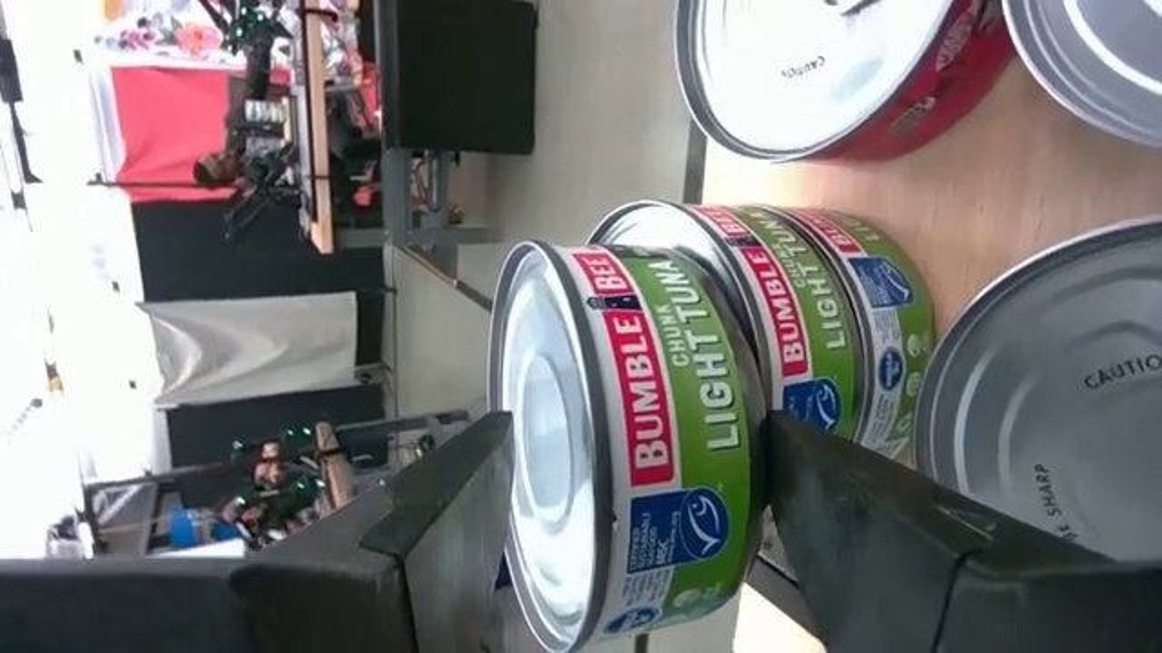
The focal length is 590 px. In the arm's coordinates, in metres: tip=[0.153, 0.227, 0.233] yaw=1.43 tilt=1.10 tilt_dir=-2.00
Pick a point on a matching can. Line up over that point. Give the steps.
Matching can: pixel (797, 327)
Where the gripper would land: (852, 402)
Offset right in the picture ≈ 0.003 m
Offset up in the picture ≈ 0.019 m
Picture right, in the arm's axes = (cos(yaw), sin(yaw)) = (cos(1.43), sin(1.43)) = (0.140, 0.990)
Picture up, in the arm's axes = (-sin(yaw), cos(yaw)) = (-0.990, 0.140)
Move = offset right × picture right + offset up × picture up = 0.003 × (0.140, 0.990) + 0.019 × (-0.990, 0.140) = (-0.018, 0.006) m
Goal = tip + move = (0.153, 0.227) + (-0.018, 0.006) = (0.135, 0.233) m
Length of the move = √((-0.018)² + 0.006²) = 0.019 m
Lined up to begin with (within 0.02 m)? 0.019 < 0.02, so yes
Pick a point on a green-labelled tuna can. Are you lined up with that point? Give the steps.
Green-labelled tuna can: pixel (625, 461)
Where the gripper would land: (852, 402)
Offset right in the picture ≈ 0.013 m (measured in the arm's xy plane; from this camera angle, the point appears left of the landing spot)
Offset up in the picture ≈ 0.000 m
Picture right, in the arm's axes = (cos(yaw), sin(yaw)) = (cos(1.43), sin(1.43)) = (0.140, 0.990)
Picture up, in the arm's axes = (-sin(yaw), cos(yaw)) = (-0.990, 0.140)
Move = offset right × picture right + offset up × picture up = 0.013 × (0.140, 0.990) + 0.000 × (-0.990, 0.140) = (0.002, 0.013) m
Goal = tip + move = (0.153, 0.227) + (0.002, 0.013) = (0.155, 0.240) m
Length of the move = √(0.002² + 0.013²) = 0.013 m
Lined up (within 0.02 m)? 0.013 < 0.02, so yes
